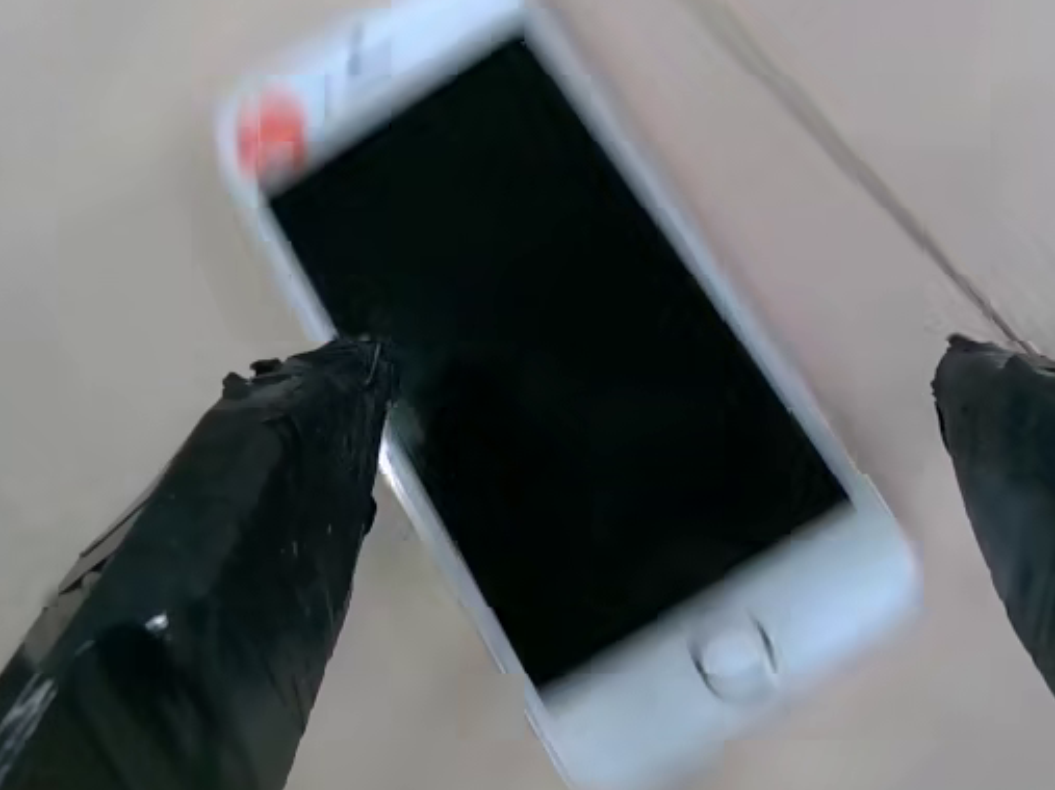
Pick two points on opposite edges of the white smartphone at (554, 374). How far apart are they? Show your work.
True span ≈ 12.0 cm
Edge pixels: (333, 29), (769, 710)
Span in the image = √((769 - 333)² + (710 - 29)²) = 809 px
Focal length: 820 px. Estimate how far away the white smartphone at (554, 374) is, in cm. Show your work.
Depth = focal length × true span / span in the image = 820 × 12.0 / 809 = 12.2 cm
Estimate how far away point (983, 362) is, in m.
0.091
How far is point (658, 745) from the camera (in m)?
0.102
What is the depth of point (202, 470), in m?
0.067
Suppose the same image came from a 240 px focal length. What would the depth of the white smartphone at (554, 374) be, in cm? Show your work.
Depth = focal length × true span / span in the image = 240 × 12.0 / 809 = 3.6 cm
